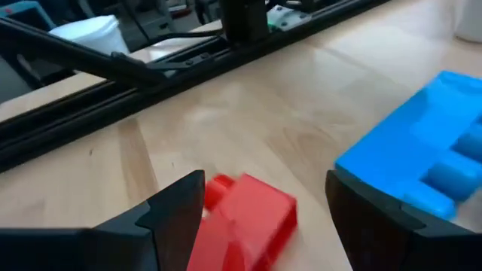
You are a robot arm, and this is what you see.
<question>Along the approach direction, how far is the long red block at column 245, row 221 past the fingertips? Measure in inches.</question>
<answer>About 0.5 inches.</answer>
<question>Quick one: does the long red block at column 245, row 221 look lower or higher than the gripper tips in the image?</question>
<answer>Lower.</answer>
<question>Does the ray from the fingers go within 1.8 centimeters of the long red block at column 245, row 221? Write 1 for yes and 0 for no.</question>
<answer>0</answer>
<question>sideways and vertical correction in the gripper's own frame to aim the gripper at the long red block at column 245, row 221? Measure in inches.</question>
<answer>0.3 inches to the left, 1.4 inches down.</answer>
